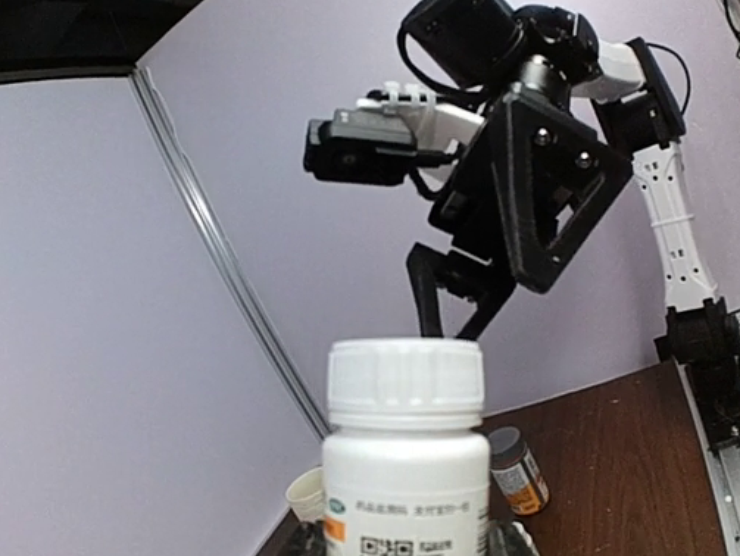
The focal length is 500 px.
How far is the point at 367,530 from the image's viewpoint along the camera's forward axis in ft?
0.246

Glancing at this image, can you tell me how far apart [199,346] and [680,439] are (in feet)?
2.669

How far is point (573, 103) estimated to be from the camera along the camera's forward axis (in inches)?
25.92

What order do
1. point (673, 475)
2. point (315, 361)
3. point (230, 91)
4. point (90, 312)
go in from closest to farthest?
point (673, 475), point (90, 312), point (230, 91), point (315, 361)

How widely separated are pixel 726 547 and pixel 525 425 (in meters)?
0.419

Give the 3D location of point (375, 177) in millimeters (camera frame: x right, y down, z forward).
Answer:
(3, -52, 254)

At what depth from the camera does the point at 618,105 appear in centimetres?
49.3

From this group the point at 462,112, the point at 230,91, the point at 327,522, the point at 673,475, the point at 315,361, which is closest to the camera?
the point at 327,522

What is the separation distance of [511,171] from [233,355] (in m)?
0.867

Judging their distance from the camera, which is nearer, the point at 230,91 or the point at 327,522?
the point at 327,522

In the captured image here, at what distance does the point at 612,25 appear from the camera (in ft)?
2.008

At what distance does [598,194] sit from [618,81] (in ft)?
0.972

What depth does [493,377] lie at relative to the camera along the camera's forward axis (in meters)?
0.865

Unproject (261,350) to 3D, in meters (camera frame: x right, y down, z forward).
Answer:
(-0.233, 0.154, 1.034)

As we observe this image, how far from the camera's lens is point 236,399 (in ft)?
3.023

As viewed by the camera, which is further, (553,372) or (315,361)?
(315,361)

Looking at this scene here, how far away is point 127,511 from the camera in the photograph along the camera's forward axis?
63.8 cm

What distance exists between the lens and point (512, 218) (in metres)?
0.179

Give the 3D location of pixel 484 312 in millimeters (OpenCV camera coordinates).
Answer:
(65, 19, 273)

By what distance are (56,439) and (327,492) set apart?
28.03 inches

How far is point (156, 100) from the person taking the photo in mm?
977

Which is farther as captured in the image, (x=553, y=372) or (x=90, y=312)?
(x=553, y=372)

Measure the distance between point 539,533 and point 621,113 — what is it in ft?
1.622
